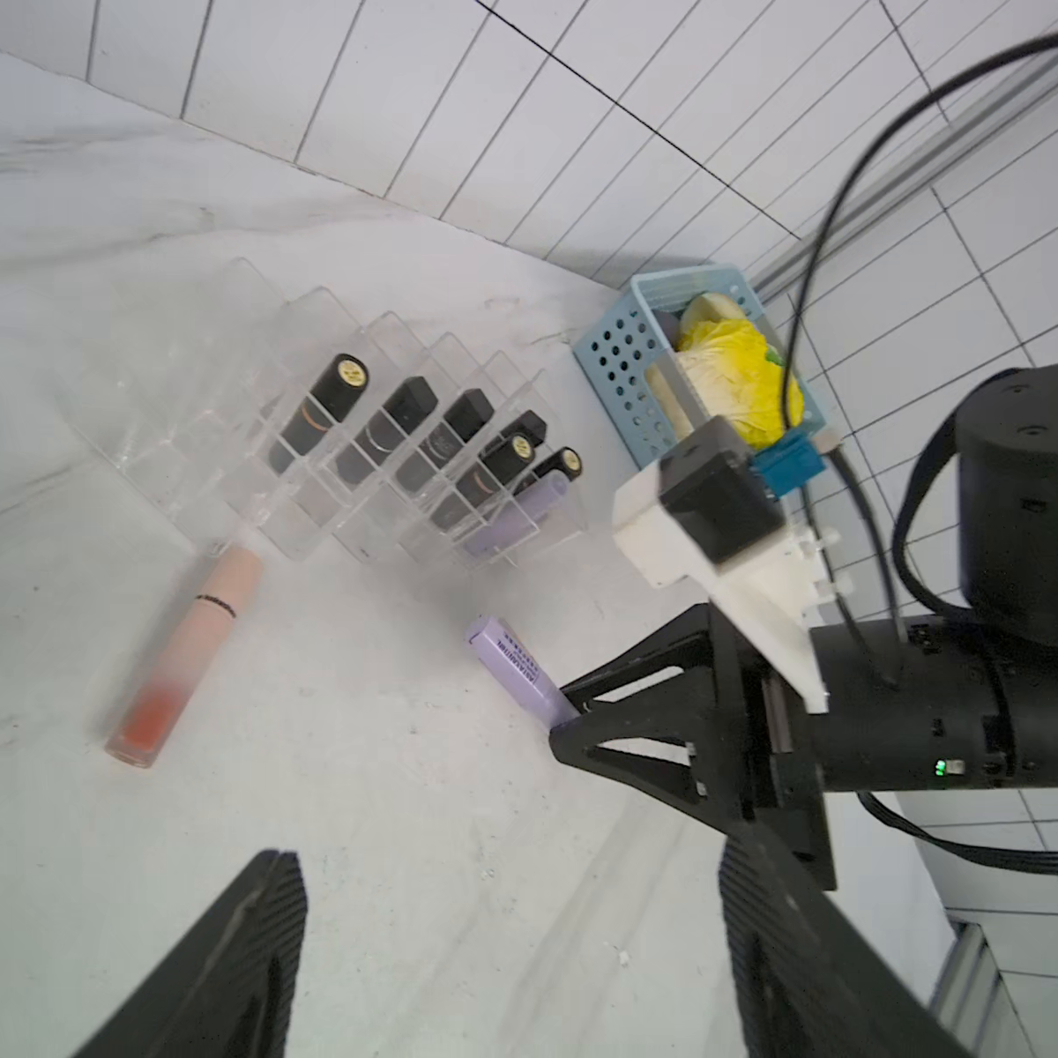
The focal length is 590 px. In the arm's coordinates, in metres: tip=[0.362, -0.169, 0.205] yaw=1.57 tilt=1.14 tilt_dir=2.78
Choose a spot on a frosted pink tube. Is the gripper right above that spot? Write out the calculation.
Frosted pink tube: pixel (187, 655)
Where the gripper would land: (172, 894)
Gap right in the picture ≈ -0.017 m, ignoring height (the point only appears right of the landing spot because of the viewpoint)
Gap up in the picture ≈ 0.080 m
Picture right, in the arm's axes = (cos(yaw), sin(yaw)) = (cos(1.57), sin(1.57)) = (0.001, 1.000)
Picture up, in the arm's axes = (-sin(yaw), cos(yaw)) = (-1.000, 0.001)
Move = gap right * picture right + gap up * picture up = -0.017 * (0.001, 1.000) + 0.080 * (-1.000, 0.001) = (-0.080, -0.017) m
Goal = tip + move = (0.362, -0.169) + (-0.080, -0.017) = (0.282, -0.186) m
Distance to move = sqrt((-0.080)^2 + (-0.017)^2) = 0.082 m
Lined up (within 0.02 m)? 0.082 >= 0.02, so no
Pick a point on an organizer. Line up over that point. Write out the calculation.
Organizer: pixel (328, 494)
Where the gripper would land: (172, 894)
Gap right in the picture ≈ 0.035 m
Gap up in the picture ≈ 0.180 m
Picture right, in the arm's axes = (cos(yaw), sin(yaw)) = (cos(1.57), sin(1.57)) = (0.001, 1.000)
Picture up, in the arm's axes = (-sin(yaw), cos(yaw)) = (-1.000, 0.001)
Move = gap right * picture right + gap up * picture up = 0.035 * (0.001, 1.000) + 0.180 * (-1.000, 0.001) = (-0.180, 0.035) m
Goal = tip + move = (0.362, -0.169) + (-0.180, 0.035) = (0.182, -0.134) m
Distance to move = sqrt((-0.180)^2 + 0.035^2) = 0.183 m
Lined up before moving (within 0.02 m)? 0.183 >= 0.02, so no
